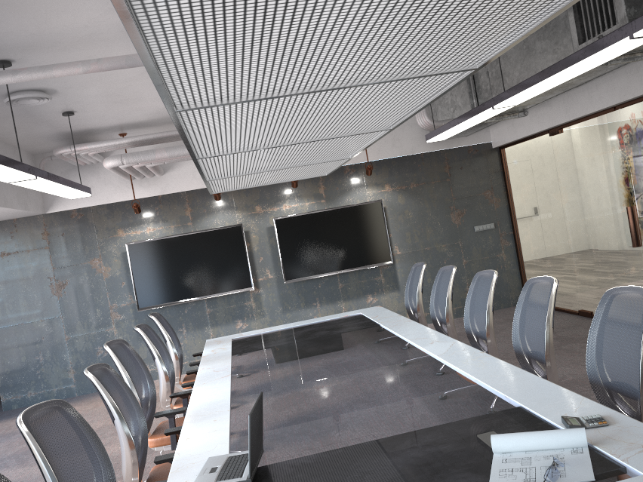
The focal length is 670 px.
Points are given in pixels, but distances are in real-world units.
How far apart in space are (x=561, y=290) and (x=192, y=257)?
5.10 m

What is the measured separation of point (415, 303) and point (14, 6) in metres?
4.42

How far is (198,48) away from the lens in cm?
201

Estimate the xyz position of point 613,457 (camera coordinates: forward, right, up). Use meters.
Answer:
(2.32, 1.03, -0.76)

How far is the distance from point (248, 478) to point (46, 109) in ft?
17.4

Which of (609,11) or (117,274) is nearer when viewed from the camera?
(609,11)

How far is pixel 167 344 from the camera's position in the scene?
6484 mm

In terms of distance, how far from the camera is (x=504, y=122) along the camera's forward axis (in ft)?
31.3

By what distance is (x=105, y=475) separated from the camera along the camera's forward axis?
314 cm

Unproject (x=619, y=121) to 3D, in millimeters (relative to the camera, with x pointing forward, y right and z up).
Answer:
(6981, 3165, 1272)

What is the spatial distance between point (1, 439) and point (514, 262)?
23.7 feet

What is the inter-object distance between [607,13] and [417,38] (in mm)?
2982

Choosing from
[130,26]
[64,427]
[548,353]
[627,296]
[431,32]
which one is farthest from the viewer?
[548,353]

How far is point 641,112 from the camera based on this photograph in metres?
6.59

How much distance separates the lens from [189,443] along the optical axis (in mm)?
3450

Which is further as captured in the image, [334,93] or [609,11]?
[609,11]

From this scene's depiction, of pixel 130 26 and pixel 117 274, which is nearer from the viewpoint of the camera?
pixel 130 26

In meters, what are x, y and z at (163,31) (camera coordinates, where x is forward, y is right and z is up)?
(1.80, -0.42, 0.56)

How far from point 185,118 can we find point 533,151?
22.9 feet

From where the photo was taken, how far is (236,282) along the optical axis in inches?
373

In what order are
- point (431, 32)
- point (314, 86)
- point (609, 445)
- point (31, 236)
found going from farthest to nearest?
point (31, 236)
point (314, 86)
point (609, 445)
point (431, 32)

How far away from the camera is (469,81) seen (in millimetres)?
7988

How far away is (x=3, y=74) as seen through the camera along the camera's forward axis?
15.8 feet
